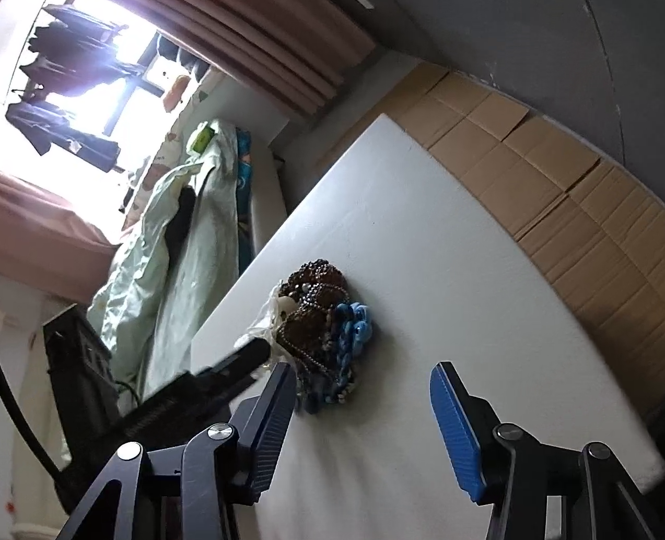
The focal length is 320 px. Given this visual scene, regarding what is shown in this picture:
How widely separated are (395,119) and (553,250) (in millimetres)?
776

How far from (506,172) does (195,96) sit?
1.493 metres

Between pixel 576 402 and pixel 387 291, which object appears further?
pixel 387 291

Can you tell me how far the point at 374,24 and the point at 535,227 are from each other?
3.838 feet

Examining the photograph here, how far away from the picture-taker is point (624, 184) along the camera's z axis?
0.415 meters

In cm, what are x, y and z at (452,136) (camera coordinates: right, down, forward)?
(33.4, -38.9, 82.1)

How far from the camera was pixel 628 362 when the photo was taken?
0.333 metres

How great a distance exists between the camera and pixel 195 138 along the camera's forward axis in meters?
1.179

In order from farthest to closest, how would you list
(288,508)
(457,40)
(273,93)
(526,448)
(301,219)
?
(273,93) > (457,40) > (301,219) > (288,508) > (526,448)

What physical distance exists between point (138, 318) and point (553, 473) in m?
0.891

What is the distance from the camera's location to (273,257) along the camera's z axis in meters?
0.356

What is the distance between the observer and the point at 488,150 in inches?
27.82

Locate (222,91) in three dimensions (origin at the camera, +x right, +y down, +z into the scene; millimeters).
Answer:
(-577, -916, 1402)

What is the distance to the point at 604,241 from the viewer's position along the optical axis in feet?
1.407

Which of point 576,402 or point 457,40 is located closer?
point 576,402

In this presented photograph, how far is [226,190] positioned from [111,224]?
1.475 meters

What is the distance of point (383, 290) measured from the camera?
0.214 m

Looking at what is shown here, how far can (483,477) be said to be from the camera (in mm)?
59

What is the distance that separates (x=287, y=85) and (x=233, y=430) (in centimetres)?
158.8

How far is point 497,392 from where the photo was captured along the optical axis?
0.129 metres

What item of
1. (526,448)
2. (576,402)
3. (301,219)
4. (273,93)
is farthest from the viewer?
(273,93)

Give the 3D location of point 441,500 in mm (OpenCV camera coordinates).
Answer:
(53, 116, 125)

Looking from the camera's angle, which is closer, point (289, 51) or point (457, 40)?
point (457, 40)
